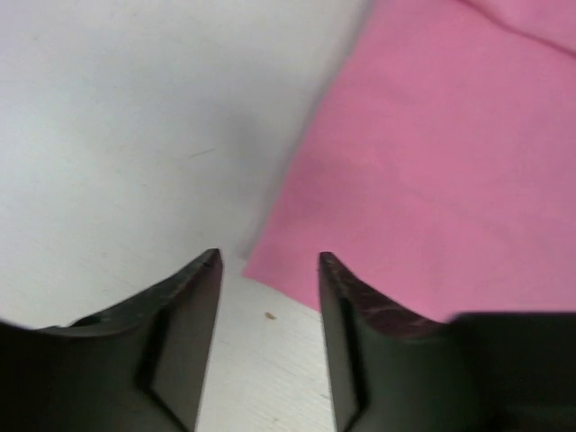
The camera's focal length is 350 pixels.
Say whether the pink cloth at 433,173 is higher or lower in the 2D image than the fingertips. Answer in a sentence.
The pink cloth at 433,173 is higher in the 2D image.
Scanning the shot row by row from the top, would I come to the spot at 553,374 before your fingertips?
No.
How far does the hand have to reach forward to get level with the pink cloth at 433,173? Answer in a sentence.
Looking down the gripper's axis, the fingertips are behind the pink cloth at 433,173 by 5.7 centimetres.
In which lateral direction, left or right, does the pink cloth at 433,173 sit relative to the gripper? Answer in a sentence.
Relative to the gripper, the pink cloth at 433,173 is on the right.
